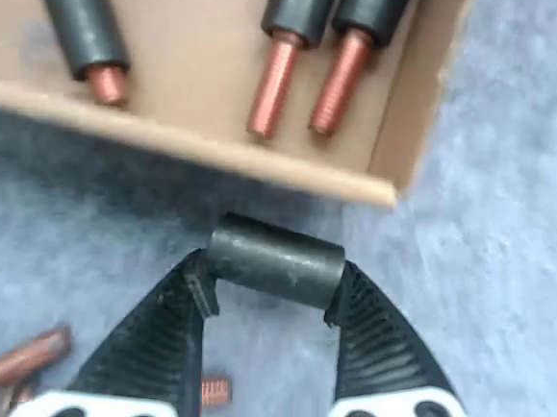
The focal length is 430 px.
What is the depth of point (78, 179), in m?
0.142
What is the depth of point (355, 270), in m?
0.117
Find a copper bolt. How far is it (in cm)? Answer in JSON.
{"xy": [357, 44], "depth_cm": 12.3}
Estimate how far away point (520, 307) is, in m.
0.138
